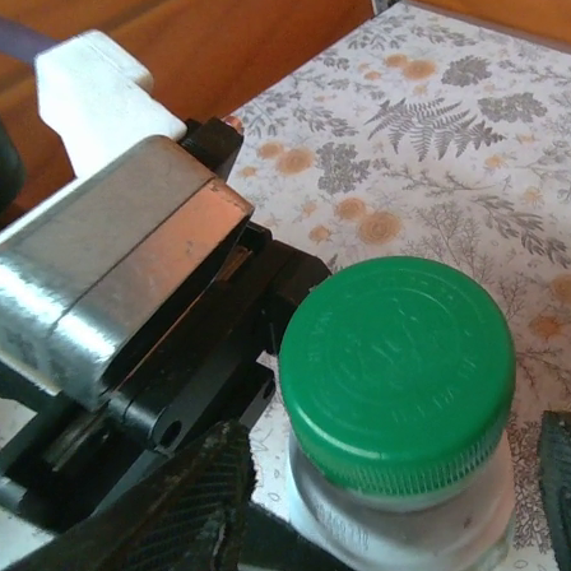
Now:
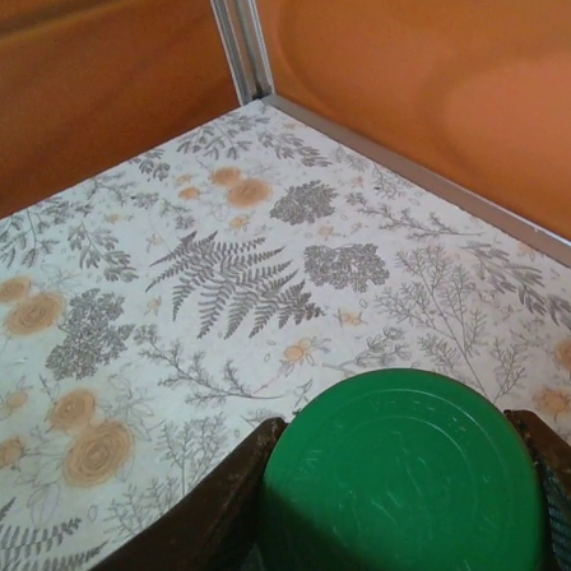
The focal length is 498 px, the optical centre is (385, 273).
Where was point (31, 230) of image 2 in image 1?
[263, 113]
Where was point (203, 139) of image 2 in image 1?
[366, 37]
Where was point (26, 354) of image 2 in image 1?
[302, 184]
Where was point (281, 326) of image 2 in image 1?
[476, 149]
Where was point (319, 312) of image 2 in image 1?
[502, 137]
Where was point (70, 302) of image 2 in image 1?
[316, 152]
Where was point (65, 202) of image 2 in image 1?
[278, 92]
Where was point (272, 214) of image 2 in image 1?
[443, 82]
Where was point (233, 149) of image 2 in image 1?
[394, 41]
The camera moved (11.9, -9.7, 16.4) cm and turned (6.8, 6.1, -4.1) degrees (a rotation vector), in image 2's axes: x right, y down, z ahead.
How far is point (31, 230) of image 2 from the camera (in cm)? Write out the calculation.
Same point in image 1: (263, 113)
Lens distortion: too large to triangulate
Estimated depth ≈ 44.7 cm
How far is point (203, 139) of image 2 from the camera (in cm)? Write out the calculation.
Same point in image 1: (366, 37)
Lens distortion: small
With the camera's turn undone = (366, 37) rotated by (-6.8, -6.1, 4.1) degrees = (329, 102)
Parallax in x = 329 - 203 = 126 px
Pixels from centre = 329 - 385 = -56 px
Depth = (focal length * move right - pixels from centre * move ahead) / parallax = (498 * 11.9 - (-56) * 16.4) / 126 = (5926.2 - (-918.4)) / 126 = 6844.6 / 126 = 54.3 cm
